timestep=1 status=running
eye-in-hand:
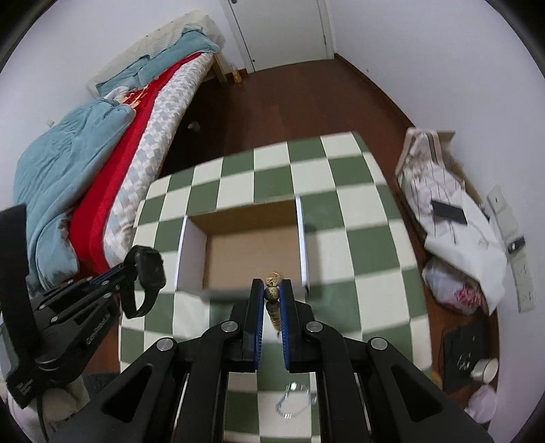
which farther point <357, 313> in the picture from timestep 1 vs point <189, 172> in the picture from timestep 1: Point <189, 172> in the picture from timestep 1.
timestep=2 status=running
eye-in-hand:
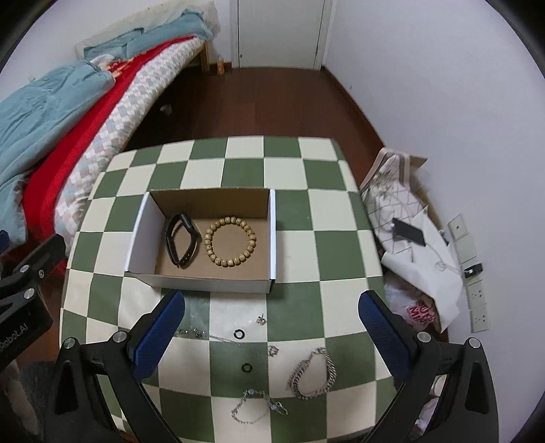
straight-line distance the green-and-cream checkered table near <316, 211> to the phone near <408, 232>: 48.6 cm.
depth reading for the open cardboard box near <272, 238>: 23.5 cm.
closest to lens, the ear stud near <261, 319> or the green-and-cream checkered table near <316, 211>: The ear stud.
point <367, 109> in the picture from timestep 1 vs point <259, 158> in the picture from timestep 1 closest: Point <259, 158> in the picture from timestep 1.
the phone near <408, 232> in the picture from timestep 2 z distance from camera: 61.4 cm.
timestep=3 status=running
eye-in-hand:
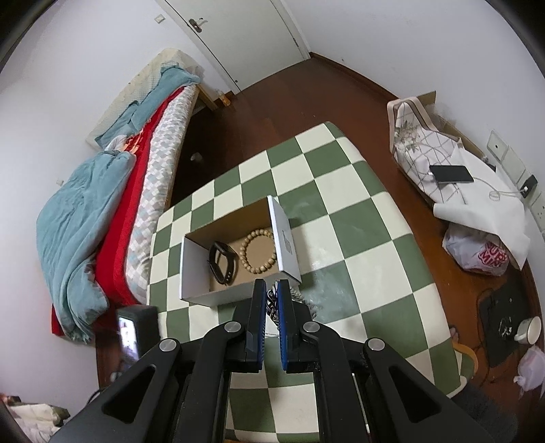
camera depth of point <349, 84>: 118.2 cm.
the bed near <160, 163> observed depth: 79.4 cm.
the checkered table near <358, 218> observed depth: 30.2 cm.
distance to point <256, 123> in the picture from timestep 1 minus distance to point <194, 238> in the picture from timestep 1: 92.1 cm.
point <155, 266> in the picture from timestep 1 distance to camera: 16.8 cm.
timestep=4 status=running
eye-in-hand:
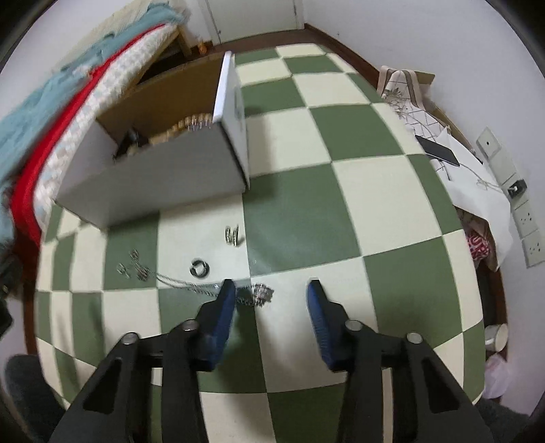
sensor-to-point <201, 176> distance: 13.6 cm.
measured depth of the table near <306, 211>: 14.9 cm.
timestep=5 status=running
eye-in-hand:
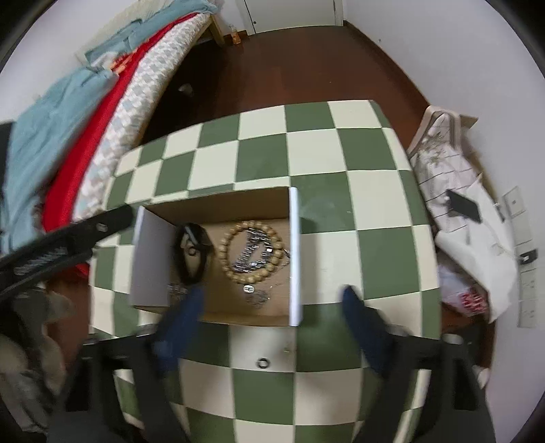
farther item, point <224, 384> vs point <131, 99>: Point <131, 99>.
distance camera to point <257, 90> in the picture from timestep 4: 21.8 cm.
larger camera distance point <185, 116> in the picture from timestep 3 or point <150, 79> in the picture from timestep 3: Point <150, 79> in the picture from timestep 3.
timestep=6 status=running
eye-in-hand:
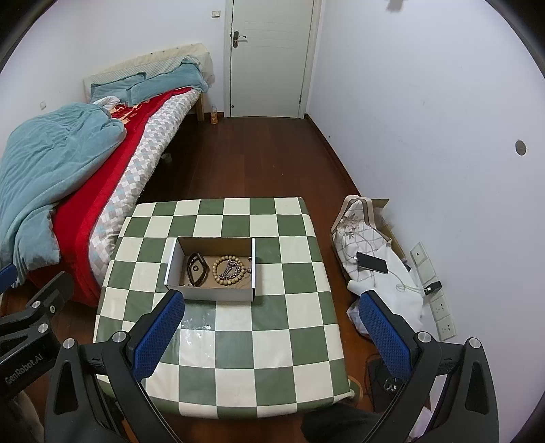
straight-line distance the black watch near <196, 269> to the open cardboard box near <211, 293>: 9.8 cm.
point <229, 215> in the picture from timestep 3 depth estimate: 33.1 cm.
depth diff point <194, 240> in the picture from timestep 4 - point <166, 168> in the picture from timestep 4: 3.2 cm.
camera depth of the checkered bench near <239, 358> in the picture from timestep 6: 35.8 cm.
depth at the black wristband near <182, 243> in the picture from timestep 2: 30.2 cm.
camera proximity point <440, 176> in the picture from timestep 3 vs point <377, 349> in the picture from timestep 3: Point <377, 349> in the picture from timestep 3.
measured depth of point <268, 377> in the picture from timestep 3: 25.5 cm.
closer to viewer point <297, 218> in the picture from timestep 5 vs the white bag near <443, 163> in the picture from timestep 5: Point <297, 218> in the picture from timestep 5.
